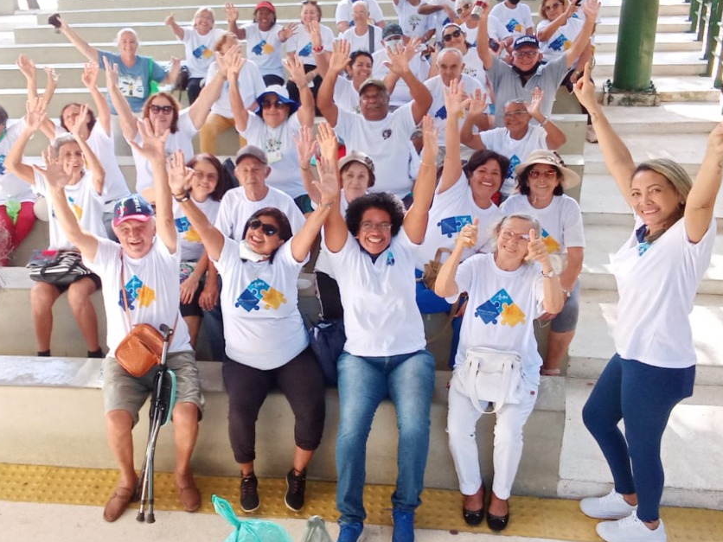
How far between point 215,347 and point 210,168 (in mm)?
1021

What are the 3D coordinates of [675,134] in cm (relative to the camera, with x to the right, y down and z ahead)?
(273, -120, 684)

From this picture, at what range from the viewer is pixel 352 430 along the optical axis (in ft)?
11.1

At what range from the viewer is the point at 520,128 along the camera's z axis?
4.84m

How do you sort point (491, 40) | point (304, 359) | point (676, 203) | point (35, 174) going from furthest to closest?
1. point (491, 40)
2. point (35, 174)
3. point (304, 359)
4. point (676, 203)

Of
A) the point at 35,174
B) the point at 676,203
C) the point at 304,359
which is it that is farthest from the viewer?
the point at 35,174

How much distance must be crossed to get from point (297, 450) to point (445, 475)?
74 cm

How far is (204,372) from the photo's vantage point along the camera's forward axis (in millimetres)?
3852

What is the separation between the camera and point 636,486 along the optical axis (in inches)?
133

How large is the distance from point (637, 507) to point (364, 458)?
46.7 inches

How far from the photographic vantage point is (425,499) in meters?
3.70

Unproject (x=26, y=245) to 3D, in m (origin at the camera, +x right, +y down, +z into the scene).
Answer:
(-2.36, -0.18, 5.12)

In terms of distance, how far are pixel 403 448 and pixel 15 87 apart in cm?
627

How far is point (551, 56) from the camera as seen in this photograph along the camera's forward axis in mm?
6865

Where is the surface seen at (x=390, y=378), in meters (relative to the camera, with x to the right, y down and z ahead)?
(0.13, 0.49, 3.54)

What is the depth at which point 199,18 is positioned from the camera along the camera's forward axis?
22.5 feet

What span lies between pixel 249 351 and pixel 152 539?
944mm

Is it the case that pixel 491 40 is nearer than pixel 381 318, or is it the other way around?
pixel 381 318

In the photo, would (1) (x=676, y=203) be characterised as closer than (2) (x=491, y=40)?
Yes

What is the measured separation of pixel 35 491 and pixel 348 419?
1.65 metres

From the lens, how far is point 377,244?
351 centimetres

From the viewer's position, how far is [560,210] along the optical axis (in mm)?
4065

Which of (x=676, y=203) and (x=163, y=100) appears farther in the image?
(x=163, y=100)
